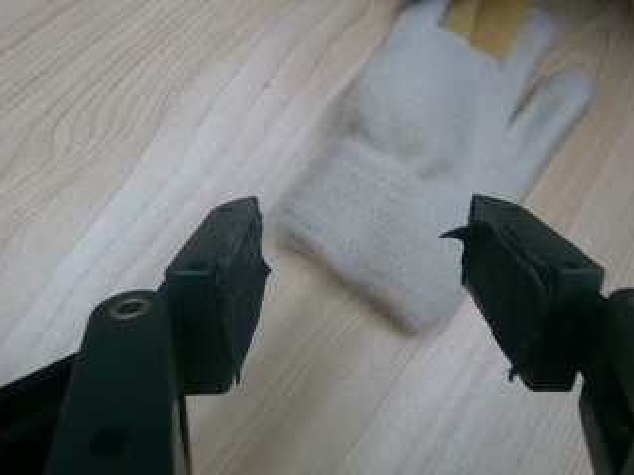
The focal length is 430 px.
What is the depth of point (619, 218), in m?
0.203
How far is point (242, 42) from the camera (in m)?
0.211
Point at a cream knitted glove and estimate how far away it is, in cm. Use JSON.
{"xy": [440, 141], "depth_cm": 17.6}
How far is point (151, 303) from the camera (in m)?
0.074
